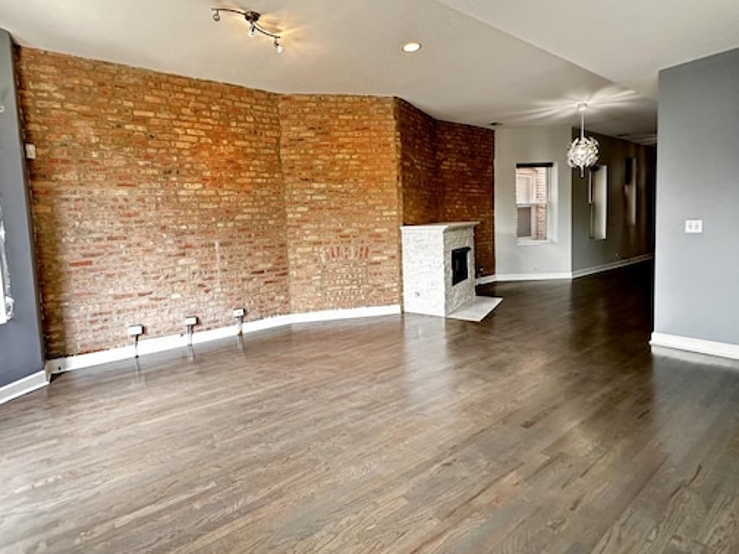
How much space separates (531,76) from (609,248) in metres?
5.83

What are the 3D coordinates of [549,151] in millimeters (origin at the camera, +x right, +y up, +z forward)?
(3438, 2455, 7767)

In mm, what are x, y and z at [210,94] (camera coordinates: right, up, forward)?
(-1811, 2078, 4201)

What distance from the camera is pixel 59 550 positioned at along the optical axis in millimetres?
1600

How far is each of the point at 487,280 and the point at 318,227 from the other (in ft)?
13.4

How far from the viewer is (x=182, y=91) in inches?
158

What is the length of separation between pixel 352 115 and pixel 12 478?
15.6ft

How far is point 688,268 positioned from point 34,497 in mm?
5109

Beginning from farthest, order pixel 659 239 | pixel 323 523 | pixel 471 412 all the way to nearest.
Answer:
pixel 659 239
pixel 471 412
pixel 323 523

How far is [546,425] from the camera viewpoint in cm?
257

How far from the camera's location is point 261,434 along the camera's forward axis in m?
2.47

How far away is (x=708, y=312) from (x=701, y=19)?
7.98 feet

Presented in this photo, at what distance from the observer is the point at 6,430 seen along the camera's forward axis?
2.55 meters

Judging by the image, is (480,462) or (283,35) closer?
(480,462)

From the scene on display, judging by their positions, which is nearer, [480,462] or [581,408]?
[480,462]

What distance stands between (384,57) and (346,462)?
3571mm

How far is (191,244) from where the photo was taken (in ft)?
13.9

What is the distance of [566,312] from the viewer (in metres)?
5.41

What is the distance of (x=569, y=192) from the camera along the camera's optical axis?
7.88 meters

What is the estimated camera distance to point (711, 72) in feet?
11.5

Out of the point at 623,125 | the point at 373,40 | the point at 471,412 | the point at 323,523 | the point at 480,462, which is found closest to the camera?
the point at 323,523

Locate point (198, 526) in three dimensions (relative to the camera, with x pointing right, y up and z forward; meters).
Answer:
(-0.75, -1.08, 1.74)
